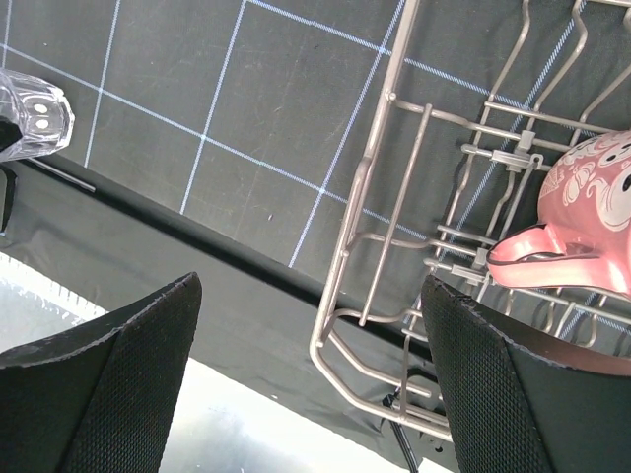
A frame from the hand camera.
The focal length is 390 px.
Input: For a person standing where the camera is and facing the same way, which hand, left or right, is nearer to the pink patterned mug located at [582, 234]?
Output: right
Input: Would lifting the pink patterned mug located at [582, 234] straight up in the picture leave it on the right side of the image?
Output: yes
